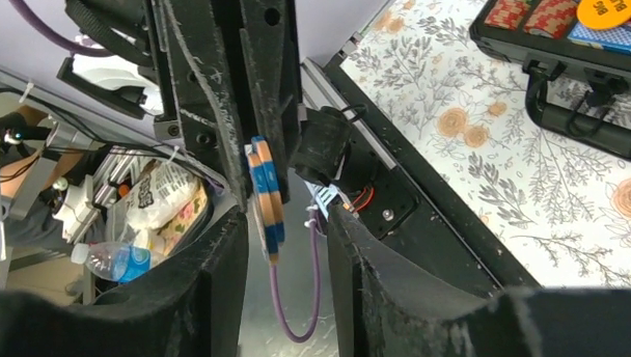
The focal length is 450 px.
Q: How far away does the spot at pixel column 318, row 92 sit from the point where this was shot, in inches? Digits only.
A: 30.5
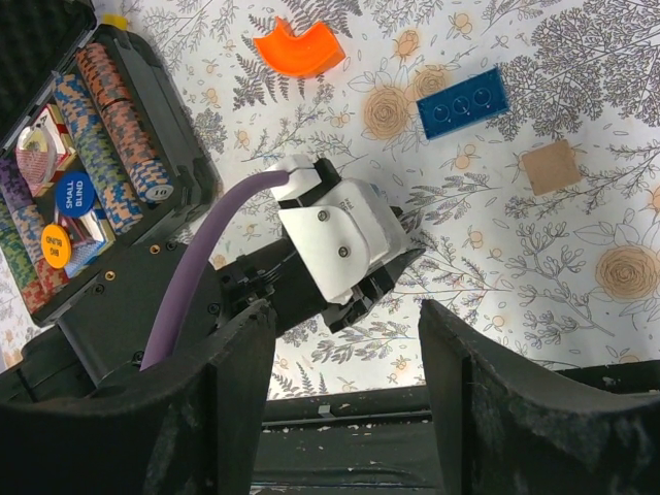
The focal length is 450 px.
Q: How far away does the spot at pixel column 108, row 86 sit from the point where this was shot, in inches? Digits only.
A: 17.4
